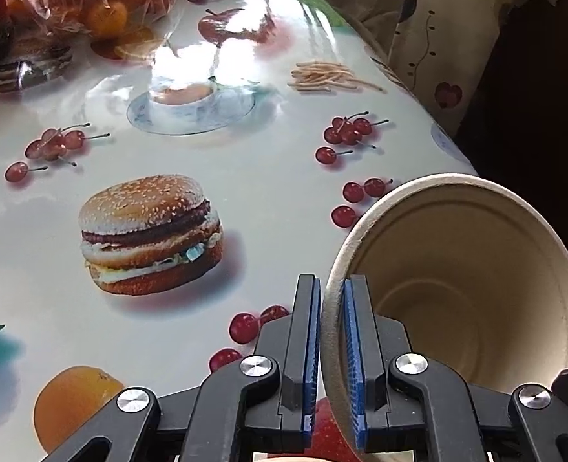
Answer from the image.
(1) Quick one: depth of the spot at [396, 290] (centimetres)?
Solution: 17.5 centimetres
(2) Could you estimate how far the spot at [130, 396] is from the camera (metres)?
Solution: 0.074 metres
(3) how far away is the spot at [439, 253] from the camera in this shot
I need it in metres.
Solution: 0.171 metres
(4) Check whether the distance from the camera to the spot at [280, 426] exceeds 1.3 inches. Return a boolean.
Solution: True
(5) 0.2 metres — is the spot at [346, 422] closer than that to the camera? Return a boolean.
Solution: True
